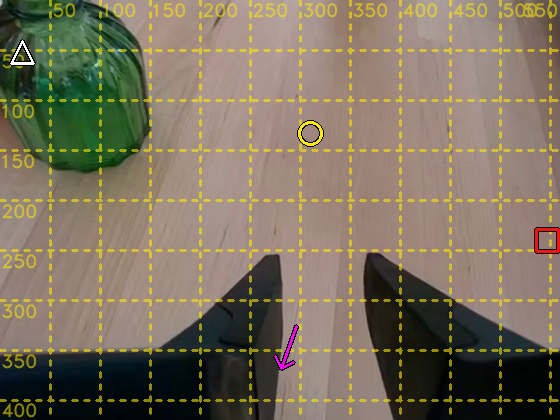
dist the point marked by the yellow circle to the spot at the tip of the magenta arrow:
129 millimeters
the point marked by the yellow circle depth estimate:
225 millimeters
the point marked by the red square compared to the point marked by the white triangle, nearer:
the point marked by the white triangle
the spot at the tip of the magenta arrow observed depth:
161 millimeters
